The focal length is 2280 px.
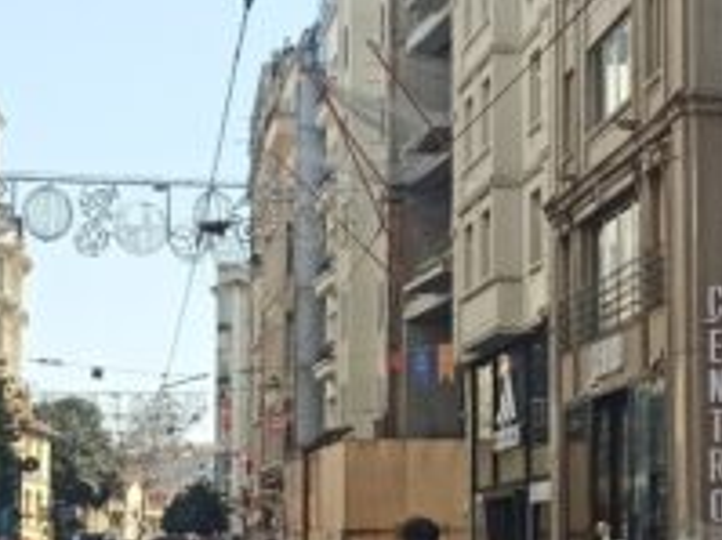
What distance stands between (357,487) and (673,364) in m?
17.6

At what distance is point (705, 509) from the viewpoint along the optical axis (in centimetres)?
3196

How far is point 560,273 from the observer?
42.0 metres

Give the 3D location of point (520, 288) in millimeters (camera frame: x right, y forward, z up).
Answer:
(3168, 45521, -370)

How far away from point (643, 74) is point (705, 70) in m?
2.41

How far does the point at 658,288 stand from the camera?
34616mm

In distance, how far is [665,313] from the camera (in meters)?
34.0

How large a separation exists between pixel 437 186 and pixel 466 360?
11685 mm

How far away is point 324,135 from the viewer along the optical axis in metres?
75.1

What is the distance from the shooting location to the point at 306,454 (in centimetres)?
6275

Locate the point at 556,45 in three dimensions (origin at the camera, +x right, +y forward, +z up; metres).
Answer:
(3.60, 42.47, 4.14)

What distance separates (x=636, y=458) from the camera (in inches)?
1408

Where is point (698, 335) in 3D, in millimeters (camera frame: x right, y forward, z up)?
(4769, 32435, -932)

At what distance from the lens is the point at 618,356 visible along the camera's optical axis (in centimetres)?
3709

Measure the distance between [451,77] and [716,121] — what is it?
73.9ft

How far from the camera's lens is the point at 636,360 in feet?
118
